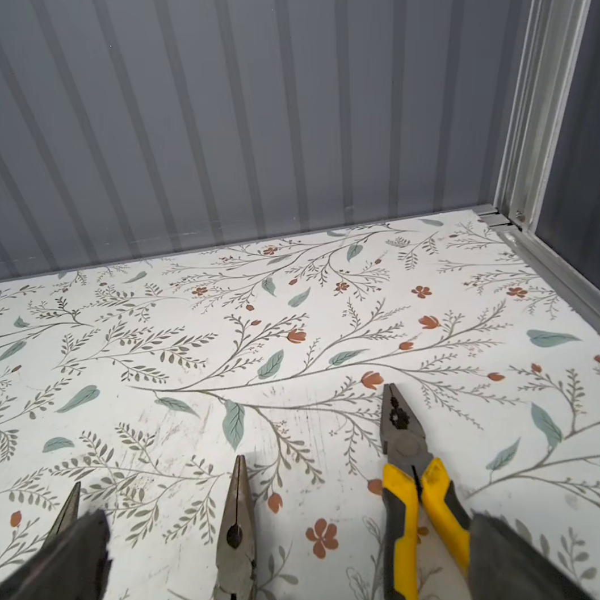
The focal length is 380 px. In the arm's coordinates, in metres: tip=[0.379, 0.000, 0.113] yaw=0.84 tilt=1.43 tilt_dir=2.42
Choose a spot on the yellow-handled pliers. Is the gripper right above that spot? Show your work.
Yellow-handled pliers: at (416, 476)
Spot straight below the gripper: below the image
Offset right in the image ~ 0.054 m
Offset up in the image ~ 0.070 m
Image right, in the arm's axes = (cos(yaw), sin(yaw)) = (cos(0.84), sin(0.84)) = (0.667, 0.745)
Image up, in the arm's axes = (-sin(yaw), cos(yaw)) = (-0.745, 0.667)
Move = offset right * image right + offset up * image up = 0.054 * (0.667, 0.745) + 0.070 * (-0.745, 0.667) = (-0.016, 0.087) m
Goal = tip + move = (0.379, 0.000) + (-0.016, 0.087) = (0.363, 0.087) m
Length of the move = sqrt((-0.016)**2 + 0.087**2) = 0.088 m
Lined up (within 0.02 m)? 0.088 >= 0.02, so no
